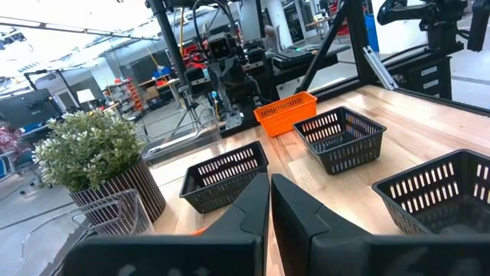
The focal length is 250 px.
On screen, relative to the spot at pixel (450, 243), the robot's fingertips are higher.
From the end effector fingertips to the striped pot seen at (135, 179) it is 402 millimetres.
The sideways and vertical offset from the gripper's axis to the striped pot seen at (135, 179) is 214 millimetres left and 162 millimetres down.
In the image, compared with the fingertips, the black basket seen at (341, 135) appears higher.
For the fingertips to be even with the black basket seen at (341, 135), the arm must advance 385 millimetres.
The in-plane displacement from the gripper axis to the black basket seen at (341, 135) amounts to 181 millimetres right and 107 millimetres down.
